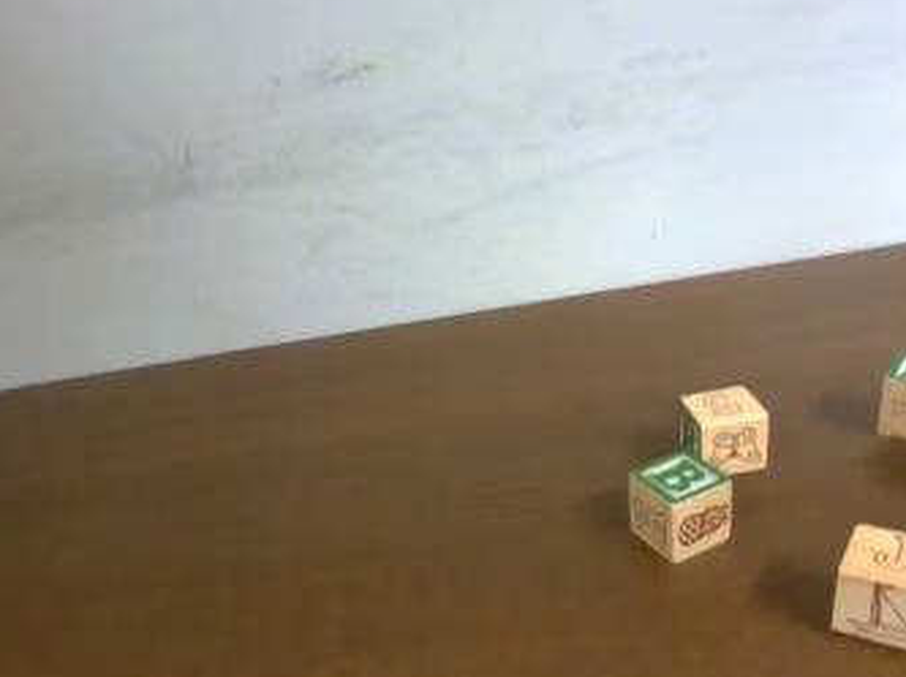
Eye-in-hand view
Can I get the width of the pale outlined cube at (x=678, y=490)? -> 4.0 centimeters
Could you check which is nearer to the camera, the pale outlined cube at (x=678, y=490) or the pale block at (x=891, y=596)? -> The pale block
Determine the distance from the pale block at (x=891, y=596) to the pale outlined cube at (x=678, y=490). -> 8.7 centimeters
